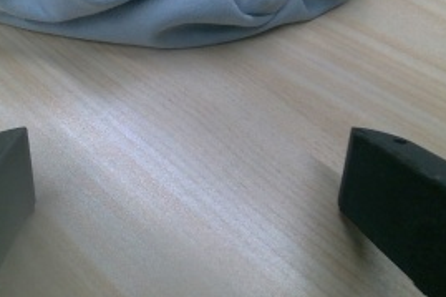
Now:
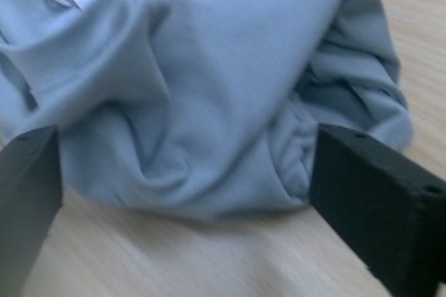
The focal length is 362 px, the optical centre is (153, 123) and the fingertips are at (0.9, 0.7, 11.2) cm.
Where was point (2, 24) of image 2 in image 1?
out of view
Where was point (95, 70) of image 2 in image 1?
out of view
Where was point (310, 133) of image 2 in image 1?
out of view
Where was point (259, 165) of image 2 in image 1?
out of view
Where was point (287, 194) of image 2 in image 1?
[238, 8]
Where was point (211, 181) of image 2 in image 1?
out of view
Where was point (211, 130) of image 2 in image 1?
out of view
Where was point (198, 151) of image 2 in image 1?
out of view
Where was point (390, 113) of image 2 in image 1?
out of view
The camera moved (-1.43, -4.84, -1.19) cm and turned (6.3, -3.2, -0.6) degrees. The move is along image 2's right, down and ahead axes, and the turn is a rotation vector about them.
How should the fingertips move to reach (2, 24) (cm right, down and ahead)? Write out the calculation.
In image 1: out of view, so can't triangulate
Depth by eye ≈ 16.4 cm
Right of the camera = (x − centre x) × depth ÷ focal length = (2 − 153) × 16.4 ÷ 362 = -6.8 cm
Down from the camera = (y − centre y) × depth ÷ focal length = (24 − 123) × 16.4 ÷ 362 = -4.5 cm
From the fingertips = (right, down, depth) − fingertips = (-6.8, -4.5, 16.4) − (0.9, 0.7, 11.2) = (-7.7, -5.2, 5.2) cm
Between the fingers? no
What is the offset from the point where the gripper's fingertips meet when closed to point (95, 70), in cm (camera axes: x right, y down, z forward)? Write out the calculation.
In image 1: out of view, so can't triangulate
Depth by eye ≈ 9.7 cm
Right of the camera = (x − centre x) × depth ÷ focal length = (95 − 153) × 9.7 ÷ 362 = -1.6 cm
Down from the camera = (y − centre y) × depth ÷ focal length = (70 − 123) × 9.7 ÷ 362 = -1.4 cm
From the fingertips = (right, down, depth) − fingertips = (-1.6, -1.4, 9.7) − (0.9, 0.7, 11.2) = (-2.5, -2.1, -1.5) cm
Between the fingers? no
